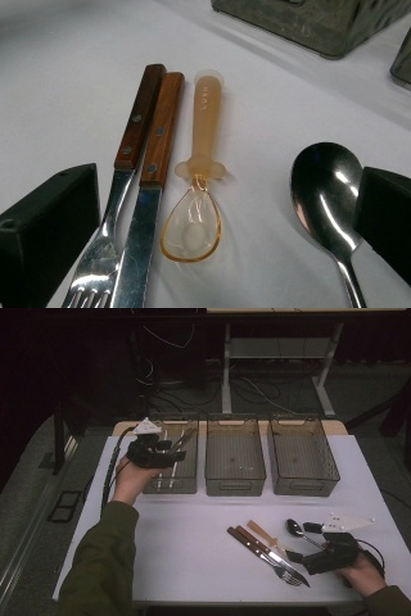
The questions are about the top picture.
The photo places the spot at column 364, row 44 at a depth of 21.3 centimetres.
Comparing how far the spot at column 297, row 113 and the amber plastic spoon at column 199, row 192 are from the camera, the farther is the spot at column 297, row 113.
distance from the wooden-handled knife at column 162, row 122 to the wooden-handled fork at column 139, row 108 is roughly 2.3 centimetres
distance from the metal spoon at column 325, row 186 to the spot at column 297, row 113 is roughly 6.4 centimetres
The range from the camera to the metal spoon at column 325, row 186 is 12.6 centimetres.
The wooden-handled knife at column 162, row 122 lies at roughly 17.3 centimetres from the camera.
The photo places the spot at column 343, row 162 at a depth of 12.9 centimetres.
The range from the camera to the wooden-handled fork at column 139, row 108 is 18.4 centimetres.
